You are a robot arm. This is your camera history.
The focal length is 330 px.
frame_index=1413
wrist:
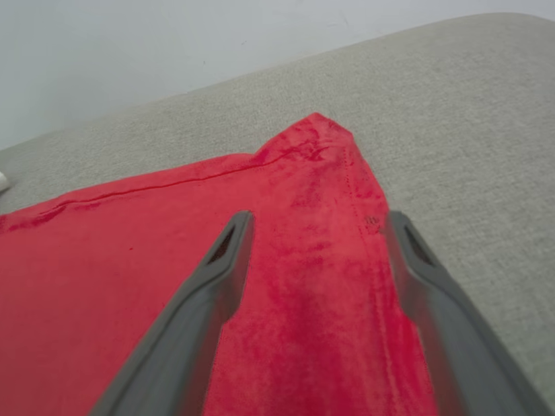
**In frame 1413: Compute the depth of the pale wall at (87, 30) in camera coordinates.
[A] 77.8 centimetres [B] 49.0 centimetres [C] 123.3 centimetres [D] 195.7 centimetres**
B

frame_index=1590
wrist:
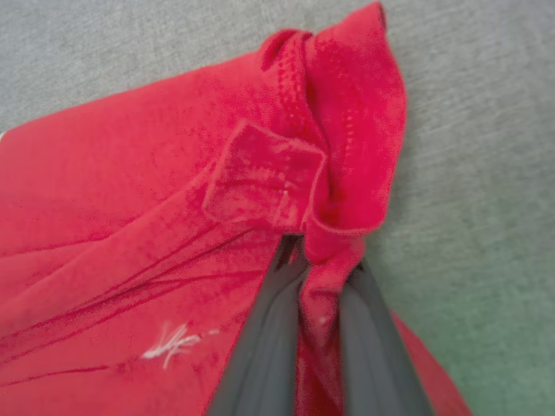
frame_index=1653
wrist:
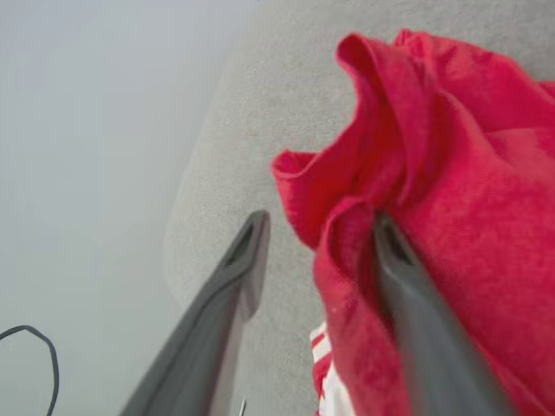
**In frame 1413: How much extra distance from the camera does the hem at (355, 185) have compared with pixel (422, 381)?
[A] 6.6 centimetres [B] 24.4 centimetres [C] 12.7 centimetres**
A

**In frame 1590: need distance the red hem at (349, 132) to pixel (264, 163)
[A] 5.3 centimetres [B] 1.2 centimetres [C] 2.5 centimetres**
C

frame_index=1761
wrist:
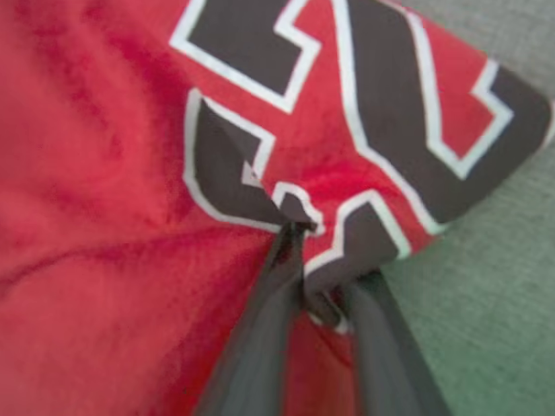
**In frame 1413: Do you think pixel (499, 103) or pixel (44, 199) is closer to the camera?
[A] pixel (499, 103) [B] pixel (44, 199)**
A

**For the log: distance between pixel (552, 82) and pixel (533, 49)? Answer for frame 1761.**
0.9 centimetres

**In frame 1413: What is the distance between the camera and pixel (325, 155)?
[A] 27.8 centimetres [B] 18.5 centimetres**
B

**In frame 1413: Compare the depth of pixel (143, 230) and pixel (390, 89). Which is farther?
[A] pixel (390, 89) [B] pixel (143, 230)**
A

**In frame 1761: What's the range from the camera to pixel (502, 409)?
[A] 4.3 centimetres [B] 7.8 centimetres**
B

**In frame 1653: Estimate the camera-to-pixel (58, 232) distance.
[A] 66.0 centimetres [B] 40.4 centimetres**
A

